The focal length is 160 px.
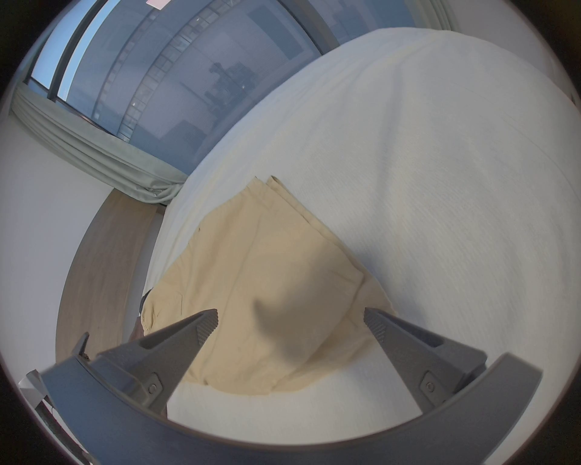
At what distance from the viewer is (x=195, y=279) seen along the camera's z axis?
0.675 feet

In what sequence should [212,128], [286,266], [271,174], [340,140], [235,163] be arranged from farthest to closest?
[212,128] → [235,163] → [271,174] → [340,140] → [286,266]

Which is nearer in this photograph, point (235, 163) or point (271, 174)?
point (271, 174)

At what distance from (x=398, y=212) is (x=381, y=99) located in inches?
7.41

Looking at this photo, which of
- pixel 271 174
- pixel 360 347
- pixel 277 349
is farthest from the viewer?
pixel 271 174

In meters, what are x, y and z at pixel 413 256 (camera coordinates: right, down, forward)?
(0.083, 0.016, 0.088)

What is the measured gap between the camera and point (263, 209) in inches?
8.05

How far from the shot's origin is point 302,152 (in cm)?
21.4

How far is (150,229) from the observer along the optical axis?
0.892m

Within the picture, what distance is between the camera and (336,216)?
0.138m

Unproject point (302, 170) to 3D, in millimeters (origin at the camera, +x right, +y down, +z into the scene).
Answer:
(16, -80, 196)

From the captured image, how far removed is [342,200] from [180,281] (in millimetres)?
305

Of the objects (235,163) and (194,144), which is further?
(194,144)

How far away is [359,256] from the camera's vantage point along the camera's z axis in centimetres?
11.2

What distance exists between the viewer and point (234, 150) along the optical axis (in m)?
0.461

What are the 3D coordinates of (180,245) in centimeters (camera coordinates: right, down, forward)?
(-33.3, 3.7, 41.8)

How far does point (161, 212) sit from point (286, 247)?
4.366 ft

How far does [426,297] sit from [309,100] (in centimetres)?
41.0

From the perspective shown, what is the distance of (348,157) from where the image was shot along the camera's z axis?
157 mm

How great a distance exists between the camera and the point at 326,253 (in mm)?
129

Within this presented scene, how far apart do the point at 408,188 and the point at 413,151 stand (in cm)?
4.4

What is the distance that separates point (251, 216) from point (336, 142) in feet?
0.488

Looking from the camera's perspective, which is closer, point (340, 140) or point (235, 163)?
point (340, 140)
